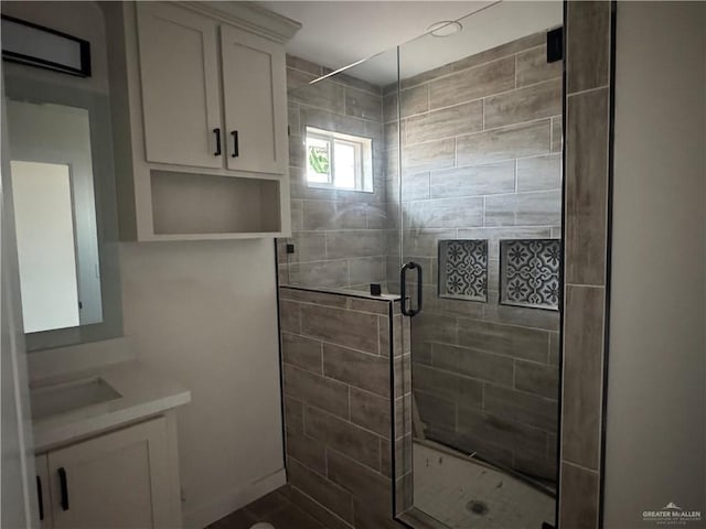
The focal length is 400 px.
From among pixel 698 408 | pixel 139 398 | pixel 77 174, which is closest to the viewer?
pixel 698 408

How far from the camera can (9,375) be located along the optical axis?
1.19 feet

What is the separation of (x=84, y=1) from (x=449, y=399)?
262cm

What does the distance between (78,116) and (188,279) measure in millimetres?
812

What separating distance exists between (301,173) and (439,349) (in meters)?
1.29

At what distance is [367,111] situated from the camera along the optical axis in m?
2.46

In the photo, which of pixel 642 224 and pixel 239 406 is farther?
pixel 239 406

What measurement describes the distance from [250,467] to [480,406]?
137 centimetres

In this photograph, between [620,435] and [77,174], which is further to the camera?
[77,174]

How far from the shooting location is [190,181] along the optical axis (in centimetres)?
193

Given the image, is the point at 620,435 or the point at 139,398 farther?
the point at 139,398

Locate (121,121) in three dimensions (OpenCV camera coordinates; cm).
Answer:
(-92, -57, 160)

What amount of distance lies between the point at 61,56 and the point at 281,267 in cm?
132

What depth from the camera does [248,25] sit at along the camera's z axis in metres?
1.80

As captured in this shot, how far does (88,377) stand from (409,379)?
1343 millimetres

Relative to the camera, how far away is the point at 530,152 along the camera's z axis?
6.57 ft

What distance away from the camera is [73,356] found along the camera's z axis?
1.65 meters

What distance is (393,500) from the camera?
181cm

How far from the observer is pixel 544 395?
6.57 feet

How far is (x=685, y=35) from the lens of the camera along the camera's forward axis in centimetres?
101

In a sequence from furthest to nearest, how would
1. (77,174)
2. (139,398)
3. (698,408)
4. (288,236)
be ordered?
(288,236)
(77,174)
(139,398)
(698,408)

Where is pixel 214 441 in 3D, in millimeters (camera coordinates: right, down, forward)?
(-722, 924, 2102)

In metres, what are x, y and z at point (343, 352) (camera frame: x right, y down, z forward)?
(-0.05, 0.43, 1.96)
